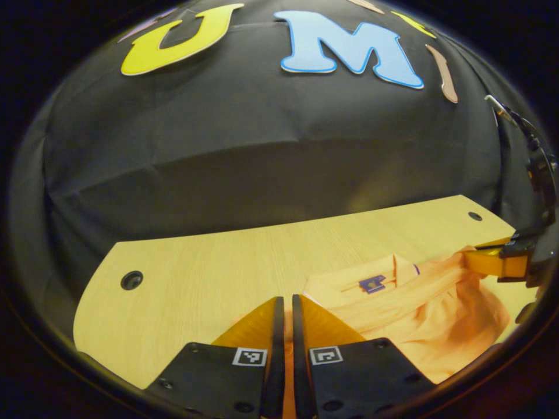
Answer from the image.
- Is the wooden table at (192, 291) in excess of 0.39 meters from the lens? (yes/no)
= no
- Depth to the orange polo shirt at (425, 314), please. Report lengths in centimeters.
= 13.9
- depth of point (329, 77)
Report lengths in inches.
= 10.8
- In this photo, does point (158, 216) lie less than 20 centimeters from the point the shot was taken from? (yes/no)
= no
